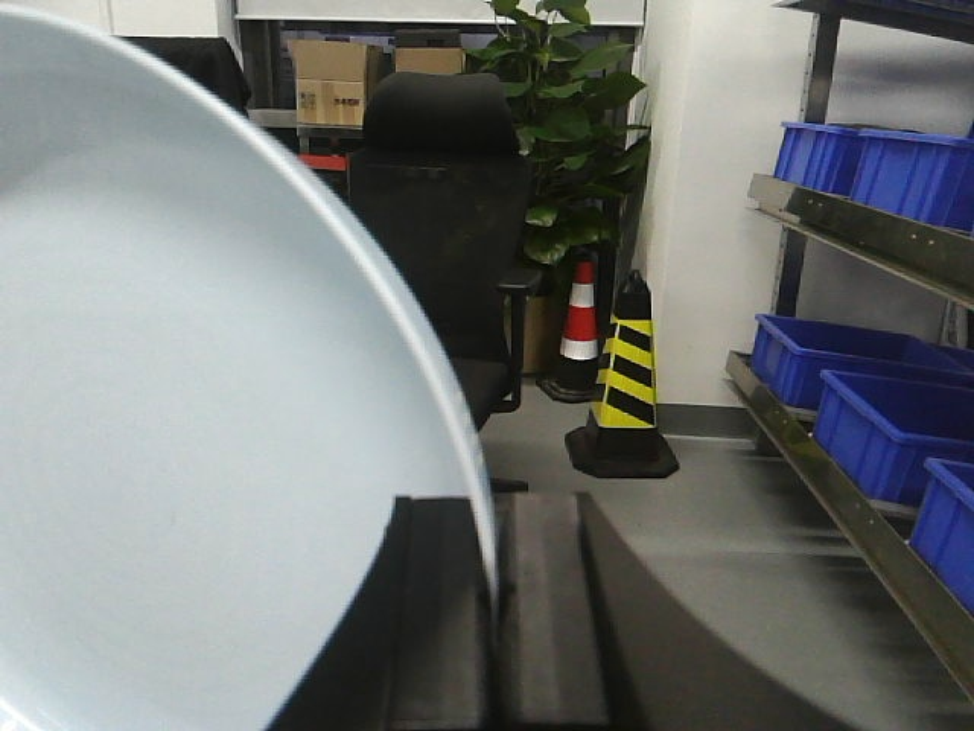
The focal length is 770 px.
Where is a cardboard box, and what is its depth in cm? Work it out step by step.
Position in the image: (337, 75)
Edge pixels: (331, 123), (335, 41)
Size in pixels = sqrt((335 - 331)^2 + (123 - 41)^2) = 82 px
Physical size: about 30.0 cm
Depth = focal length * physical size / size in pixels = 770 * 30.0 / 82 = 281.7 cm
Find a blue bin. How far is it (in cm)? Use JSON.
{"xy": [877, 425], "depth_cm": 156.0}
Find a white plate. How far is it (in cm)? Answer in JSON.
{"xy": [229, 387], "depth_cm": 14.7}
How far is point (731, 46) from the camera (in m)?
2.314
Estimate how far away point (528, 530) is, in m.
0.099
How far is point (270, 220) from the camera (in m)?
0.135
